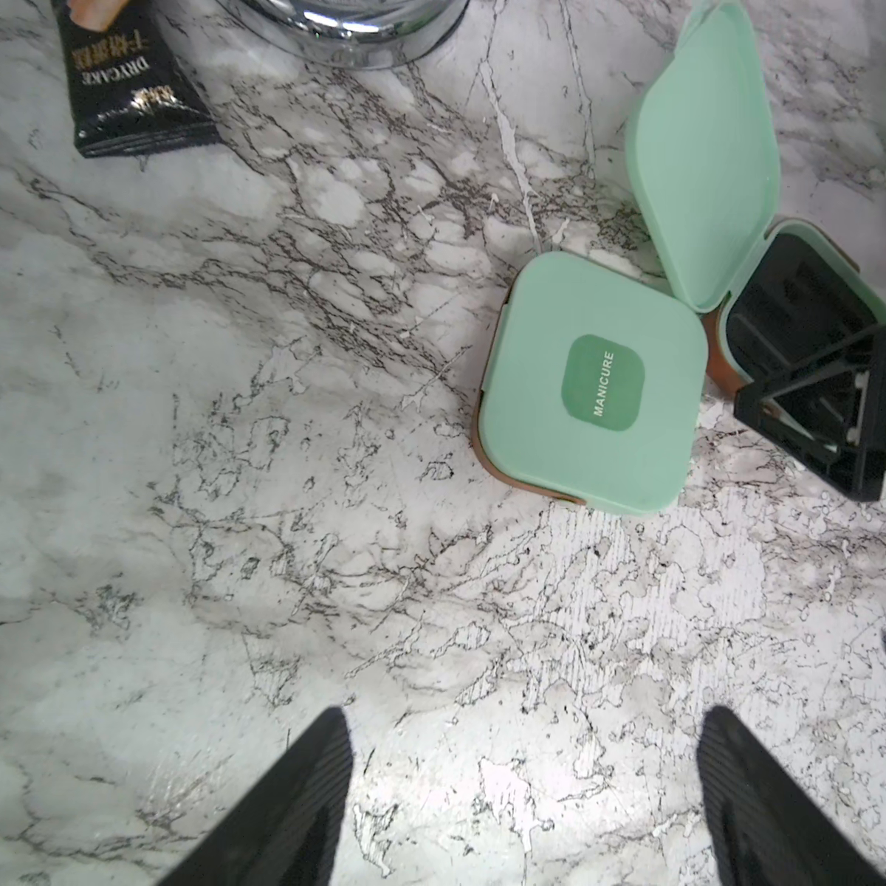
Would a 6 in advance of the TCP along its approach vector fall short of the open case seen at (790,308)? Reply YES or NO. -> YES
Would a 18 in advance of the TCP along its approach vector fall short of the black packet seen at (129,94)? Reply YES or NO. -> NO
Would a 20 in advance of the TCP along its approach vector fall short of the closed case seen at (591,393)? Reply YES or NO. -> NO
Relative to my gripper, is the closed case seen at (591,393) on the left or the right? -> right
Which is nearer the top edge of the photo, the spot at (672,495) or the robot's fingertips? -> the spot at (672,495)
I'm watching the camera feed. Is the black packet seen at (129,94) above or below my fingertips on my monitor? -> above
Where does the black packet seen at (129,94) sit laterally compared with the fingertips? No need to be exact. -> left 16 cm
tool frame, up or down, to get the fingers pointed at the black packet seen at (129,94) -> up
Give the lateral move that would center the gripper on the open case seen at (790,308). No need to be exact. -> right 15 cm
